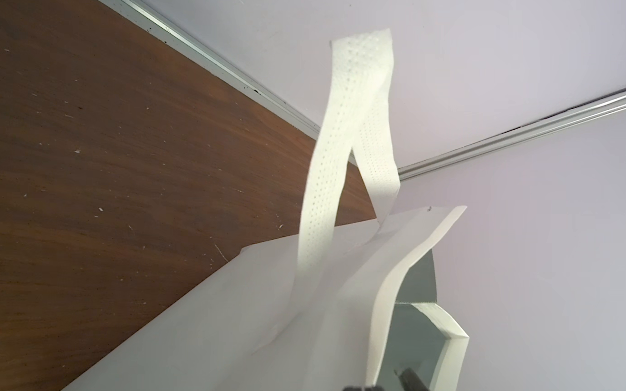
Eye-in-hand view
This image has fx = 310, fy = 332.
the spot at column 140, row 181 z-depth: 36.3 centimeters
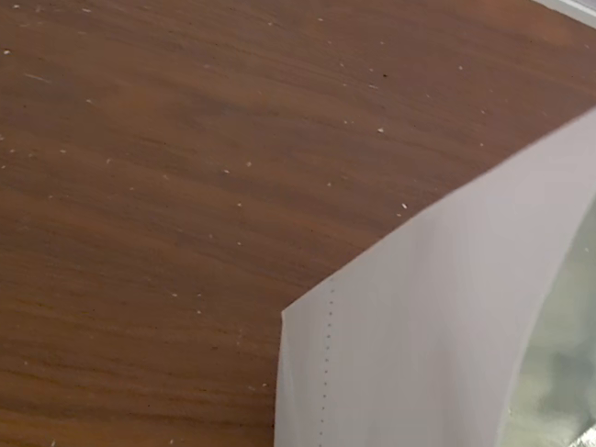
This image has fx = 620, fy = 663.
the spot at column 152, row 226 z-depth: 35.2 centimeters
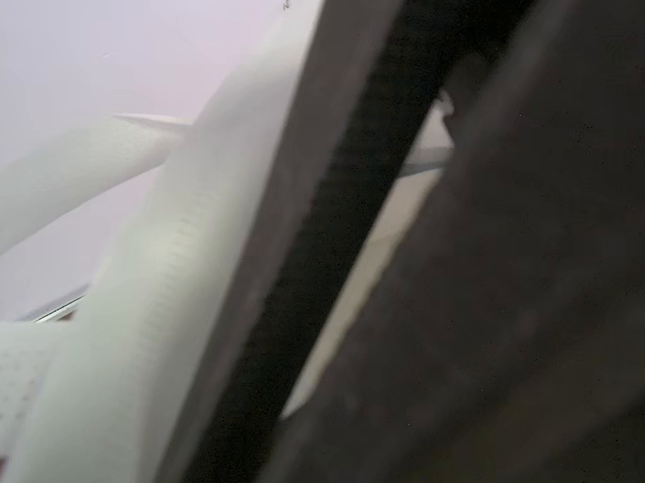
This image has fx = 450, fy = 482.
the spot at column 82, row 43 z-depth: 43.9 centimeters
